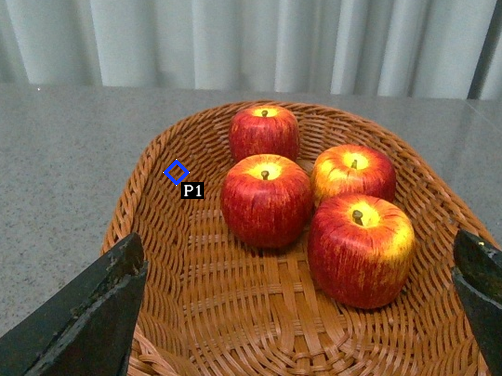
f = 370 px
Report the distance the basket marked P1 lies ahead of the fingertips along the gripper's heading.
21.3 centimetres.

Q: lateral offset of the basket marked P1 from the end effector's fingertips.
Left: 8.4 centimetres.

